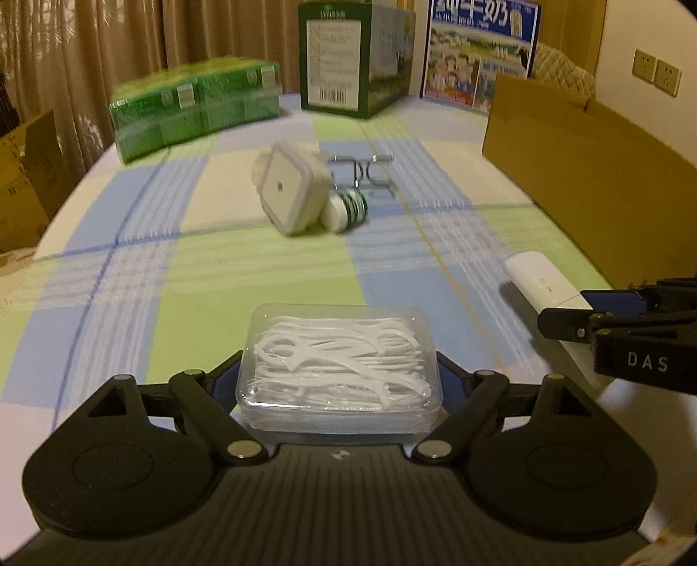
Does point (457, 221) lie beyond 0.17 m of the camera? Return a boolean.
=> true
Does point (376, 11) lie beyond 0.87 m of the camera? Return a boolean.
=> false
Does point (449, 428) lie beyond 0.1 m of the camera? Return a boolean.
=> false
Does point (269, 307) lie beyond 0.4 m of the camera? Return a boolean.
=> false
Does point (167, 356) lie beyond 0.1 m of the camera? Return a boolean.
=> true
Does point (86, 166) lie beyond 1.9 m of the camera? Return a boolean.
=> false
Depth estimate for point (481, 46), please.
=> approx. 0.479 m
